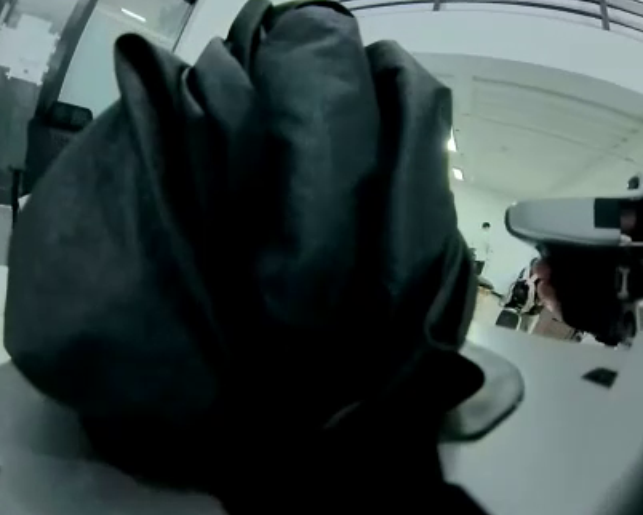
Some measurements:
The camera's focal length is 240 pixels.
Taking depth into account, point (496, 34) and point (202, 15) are 2.51 m apart.
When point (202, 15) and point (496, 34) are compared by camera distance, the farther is point (202, 15).
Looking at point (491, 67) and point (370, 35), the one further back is point (370, 35).
